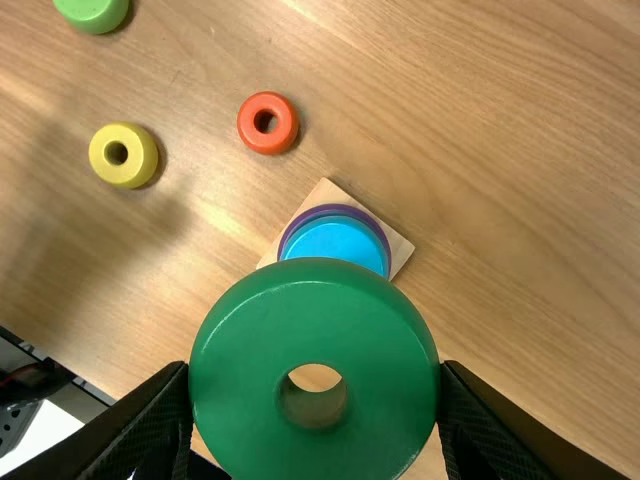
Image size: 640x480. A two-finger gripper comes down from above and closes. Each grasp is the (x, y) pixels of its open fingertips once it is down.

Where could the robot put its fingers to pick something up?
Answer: [[125, 200], [135, 110]]

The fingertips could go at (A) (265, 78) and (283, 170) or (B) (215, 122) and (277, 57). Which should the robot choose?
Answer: A

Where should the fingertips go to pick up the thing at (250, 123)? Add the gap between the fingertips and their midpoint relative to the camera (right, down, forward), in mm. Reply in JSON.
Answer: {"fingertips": [[241, 158], [300, 93]], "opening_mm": 64, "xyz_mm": [-32, -85, 285]}

